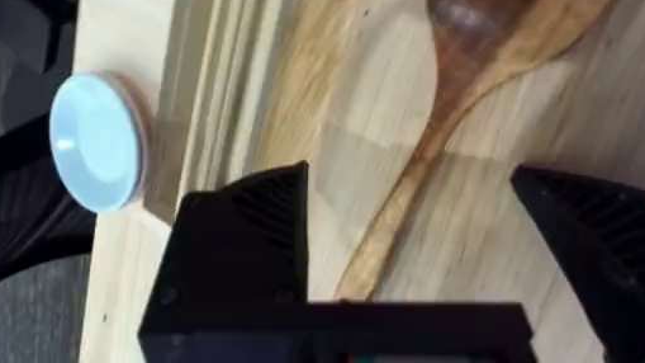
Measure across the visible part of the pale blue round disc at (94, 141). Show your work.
True span ≈ 7.8 cm
Edge pixels: (75, 75), (115, 210)
Span in the image = sqrt((115 - 75)^2 + (210 - 75)^2) = 141 px
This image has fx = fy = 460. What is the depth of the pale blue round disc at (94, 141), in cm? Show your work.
Depth = focal length * true span / span in the image = 460 * 7.8 / 141 = 25.4 cm
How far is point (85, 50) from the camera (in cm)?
27.6
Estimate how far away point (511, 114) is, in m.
0.205
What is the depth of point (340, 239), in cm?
26.3
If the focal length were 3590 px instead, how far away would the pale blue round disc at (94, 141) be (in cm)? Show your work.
Depth = focal length * true span / span in the image = 3590 * 7.8 / 141 = 198.6 cm
